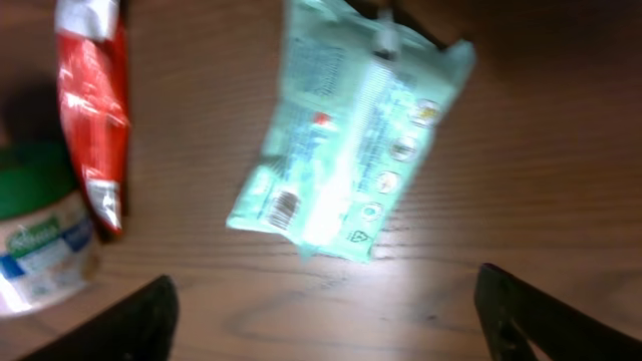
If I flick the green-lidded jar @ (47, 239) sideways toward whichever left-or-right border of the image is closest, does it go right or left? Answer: left
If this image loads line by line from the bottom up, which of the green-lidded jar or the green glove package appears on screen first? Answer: the green-lidded jar
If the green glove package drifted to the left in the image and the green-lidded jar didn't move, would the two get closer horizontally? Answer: yes
